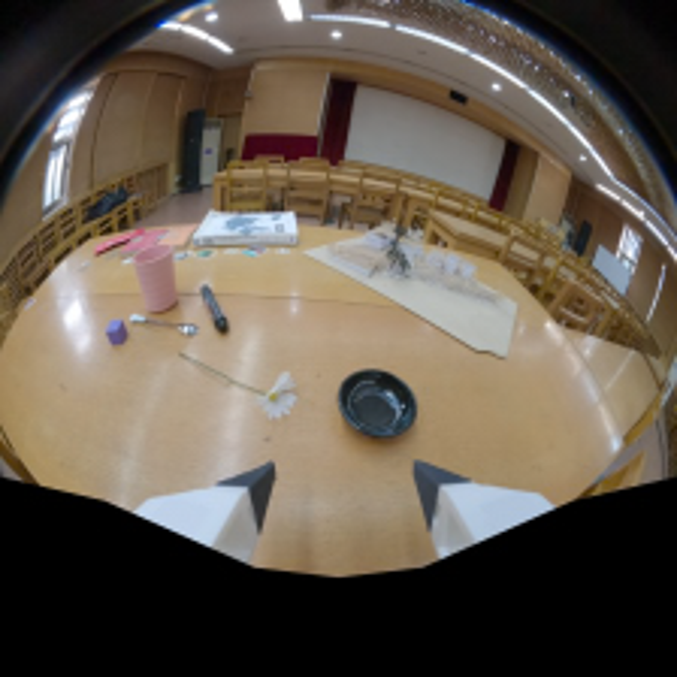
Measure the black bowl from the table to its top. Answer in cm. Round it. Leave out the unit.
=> 3
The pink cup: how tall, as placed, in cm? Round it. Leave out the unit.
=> 10
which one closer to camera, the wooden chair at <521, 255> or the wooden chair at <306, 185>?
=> wooden chair at <521, 255>
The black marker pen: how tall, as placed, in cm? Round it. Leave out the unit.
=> 2
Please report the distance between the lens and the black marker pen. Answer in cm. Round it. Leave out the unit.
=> 36
